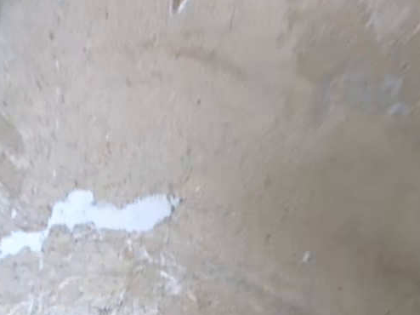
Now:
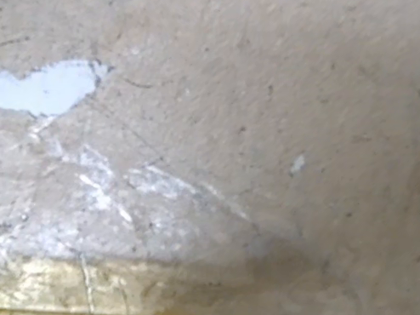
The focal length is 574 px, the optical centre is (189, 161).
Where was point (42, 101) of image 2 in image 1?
[134, 223]
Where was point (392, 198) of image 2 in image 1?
[366, 276]
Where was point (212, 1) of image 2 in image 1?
[246, 157]
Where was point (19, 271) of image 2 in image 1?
out of view
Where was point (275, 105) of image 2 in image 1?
[289, 220]
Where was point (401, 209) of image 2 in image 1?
[372, 283]
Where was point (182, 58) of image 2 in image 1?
[228, 192]
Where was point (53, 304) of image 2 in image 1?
out of view
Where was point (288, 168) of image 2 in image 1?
[300, 260]
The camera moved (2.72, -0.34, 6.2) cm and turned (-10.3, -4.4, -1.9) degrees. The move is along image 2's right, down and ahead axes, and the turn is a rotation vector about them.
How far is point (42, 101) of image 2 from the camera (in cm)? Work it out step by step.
Same point in image 1: (134, 223)
Lens distortion: small, but non-square pixels can throw off triangulation
Depth ≈ 12.0 cm
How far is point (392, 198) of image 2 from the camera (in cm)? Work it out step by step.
Same point in image 1: (366, 276)
Lens distortion: small, but non-square pixels can throw off triangulation
Depth ≈ 10.8 cm
